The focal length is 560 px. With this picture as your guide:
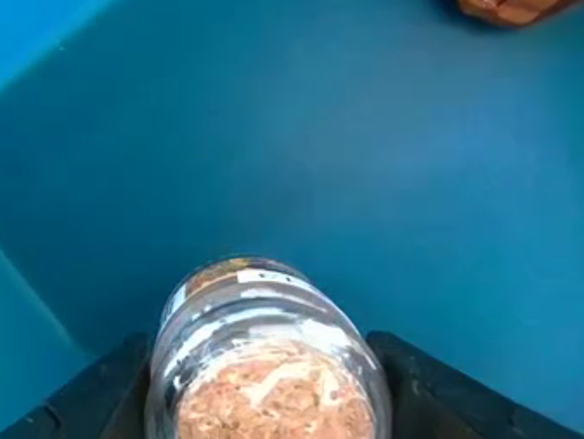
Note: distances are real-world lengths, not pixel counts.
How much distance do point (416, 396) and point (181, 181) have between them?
0.077 m

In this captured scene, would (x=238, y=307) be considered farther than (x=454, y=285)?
No

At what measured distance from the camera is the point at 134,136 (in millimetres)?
132

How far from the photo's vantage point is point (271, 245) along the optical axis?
0.140m

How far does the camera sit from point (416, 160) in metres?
0.145

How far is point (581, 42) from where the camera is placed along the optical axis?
0.150 metres

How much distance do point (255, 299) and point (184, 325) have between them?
0.012 metres

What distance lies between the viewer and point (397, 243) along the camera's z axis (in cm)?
14.6

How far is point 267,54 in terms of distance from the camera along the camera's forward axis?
137 millimetres

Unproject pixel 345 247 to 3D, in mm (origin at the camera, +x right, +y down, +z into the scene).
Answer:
(13, 7, 144)

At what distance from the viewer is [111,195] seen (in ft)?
0.435

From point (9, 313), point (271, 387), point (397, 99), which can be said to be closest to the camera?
point (271, 387)

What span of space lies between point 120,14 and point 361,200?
0.238ft

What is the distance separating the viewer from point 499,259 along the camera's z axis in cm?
15.1

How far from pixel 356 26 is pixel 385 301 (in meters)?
0.067

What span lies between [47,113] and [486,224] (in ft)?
0.366

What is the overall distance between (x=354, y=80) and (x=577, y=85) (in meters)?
0.056

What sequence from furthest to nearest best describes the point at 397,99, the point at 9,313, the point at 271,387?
the point at 397,99, the point at 9,313, the point at 271,387

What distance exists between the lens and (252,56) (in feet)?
0.446

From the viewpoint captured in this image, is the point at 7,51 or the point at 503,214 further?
the point at 503,214

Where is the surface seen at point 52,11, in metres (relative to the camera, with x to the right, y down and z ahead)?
(-0.055, -0.048, 0.125)

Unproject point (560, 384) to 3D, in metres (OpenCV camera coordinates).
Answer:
(0.070, 0.044, 0.157)

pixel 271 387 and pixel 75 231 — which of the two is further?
pixel 75 231
